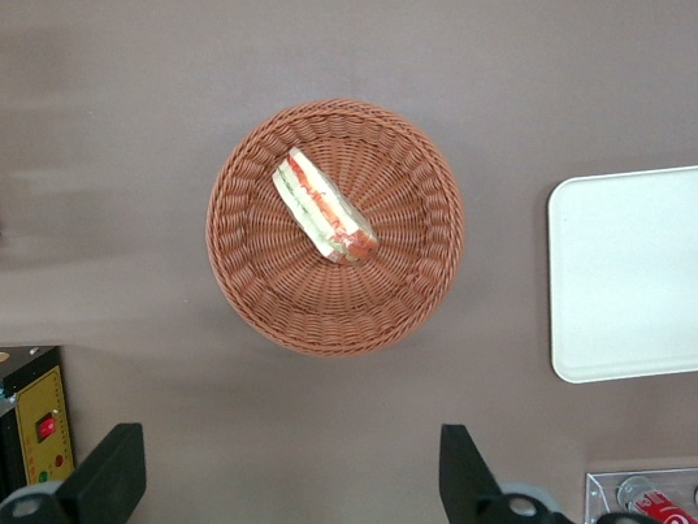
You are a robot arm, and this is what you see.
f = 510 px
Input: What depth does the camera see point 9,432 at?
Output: 53.6 centimeters.
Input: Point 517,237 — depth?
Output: 64.0 centimeters.
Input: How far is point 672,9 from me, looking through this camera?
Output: 60.5 centimeters.
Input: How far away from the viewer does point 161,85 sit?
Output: 59.6 centimeters.
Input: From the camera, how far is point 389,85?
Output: 60.6 centimeters.
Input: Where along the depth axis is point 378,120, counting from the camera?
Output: 55.5 centimeters.
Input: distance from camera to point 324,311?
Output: 63.0 centimeters.
